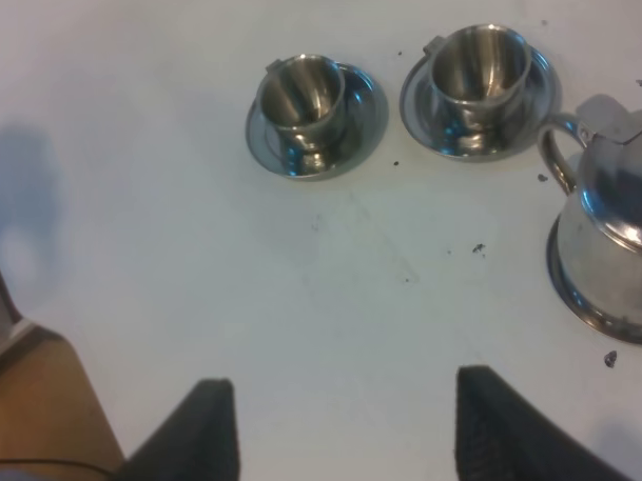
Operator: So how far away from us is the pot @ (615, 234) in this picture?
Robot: 11 in
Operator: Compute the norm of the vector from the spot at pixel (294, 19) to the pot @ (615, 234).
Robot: 12 in
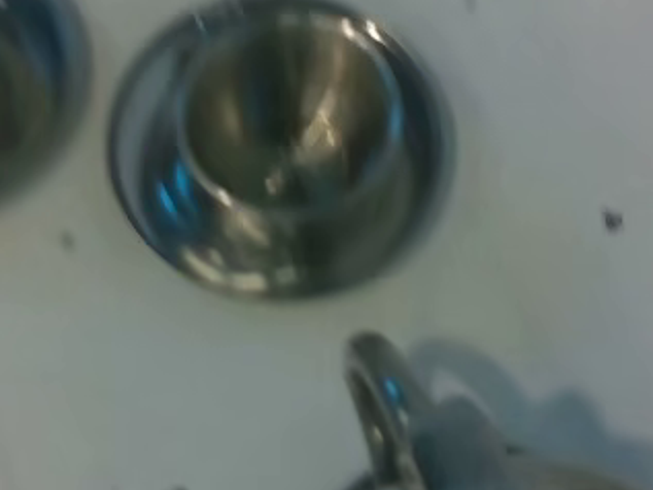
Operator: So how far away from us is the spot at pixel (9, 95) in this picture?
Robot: 14 in
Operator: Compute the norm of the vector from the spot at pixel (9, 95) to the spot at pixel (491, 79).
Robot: 5 in
